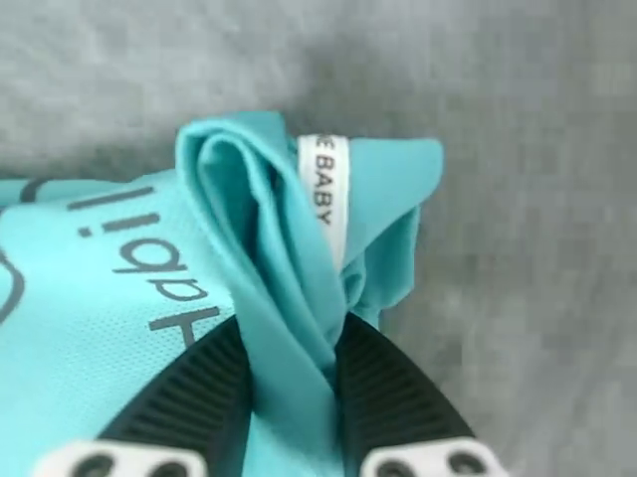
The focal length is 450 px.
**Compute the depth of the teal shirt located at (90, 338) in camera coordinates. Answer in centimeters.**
Around 12 centimeters.

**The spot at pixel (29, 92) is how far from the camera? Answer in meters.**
Around 0.11 meters.

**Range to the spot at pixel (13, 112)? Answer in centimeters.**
Around 11 centimeters.

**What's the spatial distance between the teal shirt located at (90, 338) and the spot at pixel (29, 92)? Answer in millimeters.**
Around 65 millimeters.

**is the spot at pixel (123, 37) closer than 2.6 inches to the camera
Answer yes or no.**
No.

